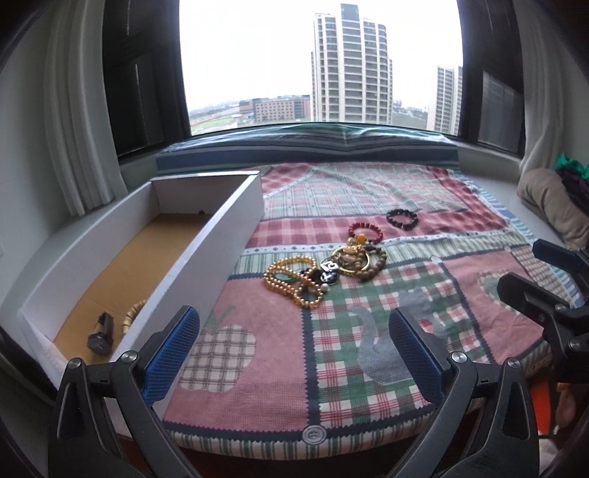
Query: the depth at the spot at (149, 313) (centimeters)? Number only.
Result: 17.6
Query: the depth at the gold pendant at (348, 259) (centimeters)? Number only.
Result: 36.2
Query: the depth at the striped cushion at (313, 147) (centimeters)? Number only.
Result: 72.2
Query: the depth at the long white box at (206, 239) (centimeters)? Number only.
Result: 27.5
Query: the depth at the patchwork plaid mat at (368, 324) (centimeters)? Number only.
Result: 27.2
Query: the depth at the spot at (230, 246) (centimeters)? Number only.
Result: 35.1
